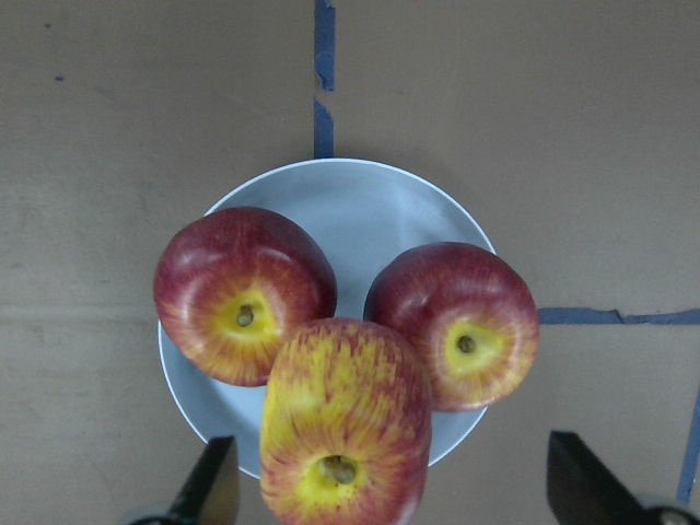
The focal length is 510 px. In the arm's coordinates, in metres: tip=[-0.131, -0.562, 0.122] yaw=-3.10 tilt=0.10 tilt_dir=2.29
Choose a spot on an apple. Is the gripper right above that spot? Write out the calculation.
Apple: pixel (242, 276)
Going straight down, the gripper lands at: (390, 449)
Error right in the image ≈ -0.051 m
Error up in the image ≈ 0.047 m
Image right, in the arm's axes = (cos(yaw), sin(yaw)) = (cos(-3.10), sin(-3.10)) = (-0.999, -0.042)
Image up, in the arm's axes = (-sin(yaw), cos(yaw)) = (0.042, -0.999)
Move = error right × image right + error up × image up = -0.051 × (-0.999, -0.042) + 0.047 × (0.042, -0.999) = (0.053, -0.045) m
New position = tip + move = (-0.131, -0.562) + (0.053, -0.045) = (-0.078, -0.607) m
Length of the move = √(0.053² + (-0.045)²) = 0.070 m
Lined up (within 0.02 m)? 0.070 ≥ 0.02, so no
